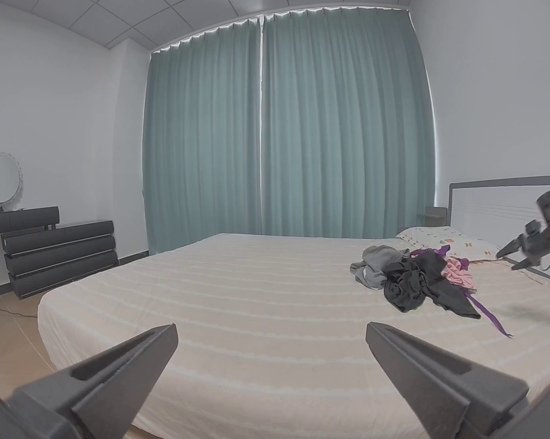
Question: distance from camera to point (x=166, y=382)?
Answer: 0.29 m

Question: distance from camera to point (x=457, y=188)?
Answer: 1.26 m

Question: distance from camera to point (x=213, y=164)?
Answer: 2.14 m

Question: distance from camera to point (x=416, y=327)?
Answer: 0.41 m

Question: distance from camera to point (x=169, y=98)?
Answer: 2.19 m

